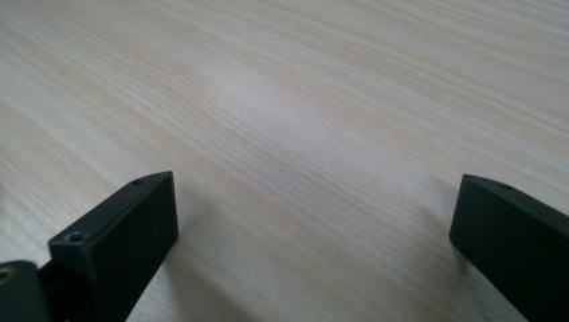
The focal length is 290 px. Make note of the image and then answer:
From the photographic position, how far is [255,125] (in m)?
0.118

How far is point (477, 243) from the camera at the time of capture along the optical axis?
77 mm

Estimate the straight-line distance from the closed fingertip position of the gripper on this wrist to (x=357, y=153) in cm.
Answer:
2.3

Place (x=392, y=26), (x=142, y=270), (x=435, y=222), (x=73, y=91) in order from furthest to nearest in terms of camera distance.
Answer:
(x=392, y=26) → (x=73, y=91) → (x=435, y=222) → (x=142, y=270)

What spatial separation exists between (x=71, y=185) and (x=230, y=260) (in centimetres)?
6.5

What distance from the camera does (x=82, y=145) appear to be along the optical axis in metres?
0.113

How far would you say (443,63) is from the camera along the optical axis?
5.28 inches

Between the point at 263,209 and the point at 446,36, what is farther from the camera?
the point at 446,36

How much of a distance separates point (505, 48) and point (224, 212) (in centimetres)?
15.1

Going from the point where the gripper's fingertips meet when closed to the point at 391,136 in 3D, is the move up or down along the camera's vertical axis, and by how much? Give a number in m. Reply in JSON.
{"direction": "up", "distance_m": 0.018}

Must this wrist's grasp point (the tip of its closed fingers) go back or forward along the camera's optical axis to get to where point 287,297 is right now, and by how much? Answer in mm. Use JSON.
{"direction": "back", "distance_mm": 23}

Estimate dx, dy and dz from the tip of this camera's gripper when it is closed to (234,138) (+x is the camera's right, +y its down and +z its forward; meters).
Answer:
(-0.028, -0.017, 0.003)

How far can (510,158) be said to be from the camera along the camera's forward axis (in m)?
0.112

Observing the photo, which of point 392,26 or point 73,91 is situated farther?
point 392,26

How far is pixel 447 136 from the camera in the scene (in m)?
0.116

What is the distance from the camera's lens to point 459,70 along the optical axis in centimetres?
13.2

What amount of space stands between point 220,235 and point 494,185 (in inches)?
3.20

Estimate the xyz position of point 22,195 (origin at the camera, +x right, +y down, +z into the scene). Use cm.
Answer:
(-9.4, 1.2, 10.4)

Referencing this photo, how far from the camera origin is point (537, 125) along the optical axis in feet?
0.390

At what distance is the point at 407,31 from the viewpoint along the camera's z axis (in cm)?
14.4

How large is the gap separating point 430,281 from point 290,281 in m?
0.044

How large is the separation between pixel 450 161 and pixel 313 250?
6.3cm

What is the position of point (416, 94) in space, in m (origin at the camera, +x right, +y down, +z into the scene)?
(0.058, -0.029, 0.126)

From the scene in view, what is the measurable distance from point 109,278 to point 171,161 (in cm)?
5.9

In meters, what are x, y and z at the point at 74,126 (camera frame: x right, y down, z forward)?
(-0.085, -0.014, 0.117)

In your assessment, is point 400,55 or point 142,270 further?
point 400,55

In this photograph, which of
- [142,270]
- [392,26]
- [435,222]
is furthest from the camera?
[392,26]
